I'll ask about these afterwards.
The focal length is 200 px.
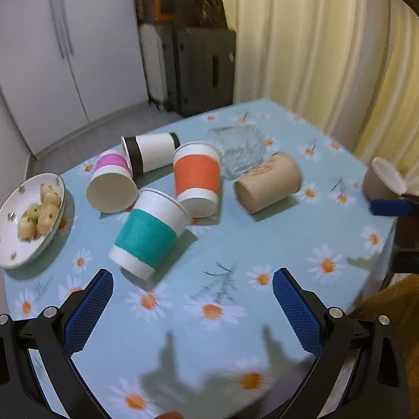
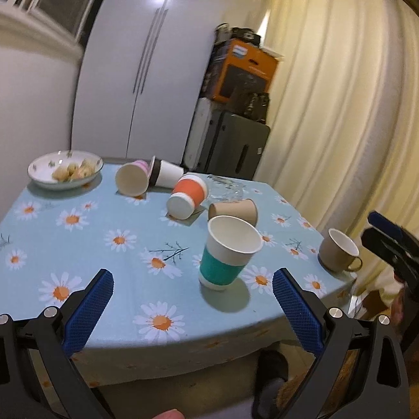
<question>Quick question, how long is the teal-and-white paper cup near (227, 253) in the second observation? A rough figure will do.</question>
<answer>4 inches</answer>
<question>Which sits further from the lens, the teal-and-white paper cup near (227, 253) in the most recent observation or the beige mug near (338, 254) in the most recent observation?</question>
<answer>the beige mug</answer>
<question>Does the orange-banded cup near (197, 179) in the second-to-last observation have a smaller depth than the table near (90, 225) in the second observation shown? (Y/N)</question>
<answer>Y</answer>
